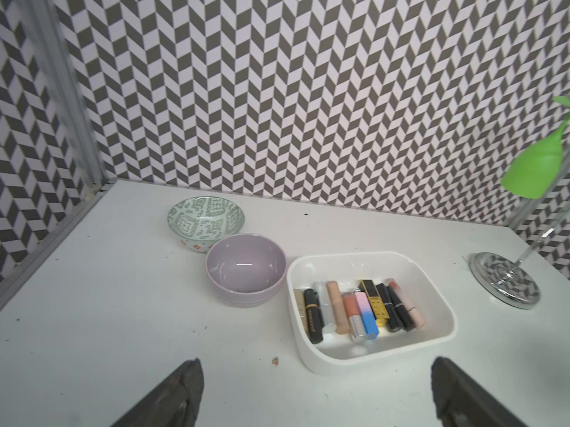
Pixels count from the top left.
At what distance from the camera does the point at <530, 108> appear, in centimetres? 54.9
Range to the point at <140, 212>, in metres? 0.508
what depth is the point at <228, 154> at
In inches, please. 22.9
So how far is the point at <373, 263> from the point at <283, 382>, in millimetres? 233
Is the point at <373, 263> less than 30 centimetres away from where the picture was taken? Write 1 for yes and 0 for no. 0
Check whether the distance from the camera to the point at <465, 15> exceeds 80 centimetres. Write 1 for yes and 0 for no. 0
